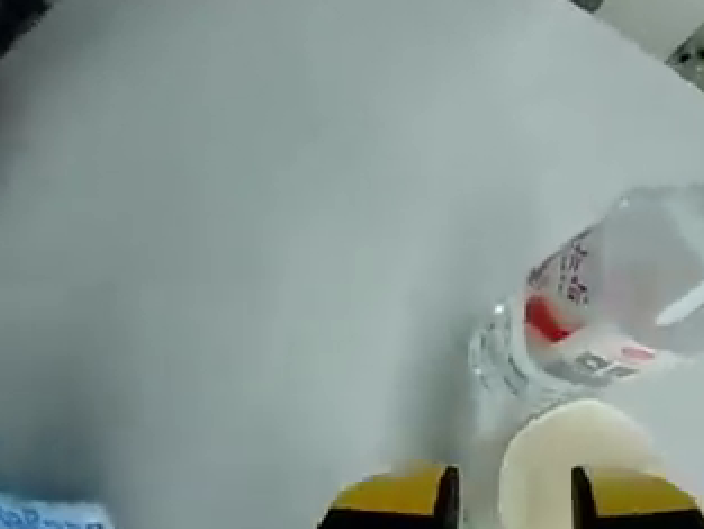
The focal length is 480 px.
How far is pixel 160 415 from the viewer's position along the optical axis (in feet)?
0.65

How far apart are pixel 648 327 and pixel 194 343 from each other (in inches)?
7.46

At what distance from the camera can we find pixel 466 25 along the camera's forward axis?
36.3 centimetres

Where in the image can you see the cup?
(543, 487)

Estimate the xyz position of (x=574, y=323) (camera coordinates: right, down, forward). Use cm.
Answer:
(7.5, 2.1, 14.8)

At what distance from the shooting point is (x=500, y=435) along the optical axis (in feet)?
0.73

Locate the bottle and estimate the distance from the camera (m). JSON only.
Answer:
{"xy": [644, 298], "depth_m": 0.125}

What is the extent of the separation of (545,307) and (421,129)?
172 mm

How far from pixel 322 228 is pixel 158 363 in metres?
0.11

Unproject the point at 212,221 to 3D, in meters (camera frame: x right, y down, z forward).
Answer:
(-0.074, -0.021, 0.242)

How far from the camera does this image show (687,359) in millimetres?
129

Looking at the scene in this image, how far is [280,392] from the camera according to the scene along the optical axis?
21.4cm

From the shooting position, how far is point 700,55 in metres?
2.27

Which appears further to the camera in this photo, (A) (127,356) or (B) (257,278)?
(B) (257,278)

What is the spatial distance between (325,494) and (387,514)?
124 millimetres

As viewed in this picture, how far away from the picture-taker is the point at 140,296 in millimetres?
218

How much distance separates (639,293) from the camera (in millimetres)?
126

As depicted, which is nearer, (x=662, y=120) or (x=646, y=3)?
(x=662, y=120)

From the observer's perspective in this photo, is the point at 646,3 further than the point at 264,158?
Yes
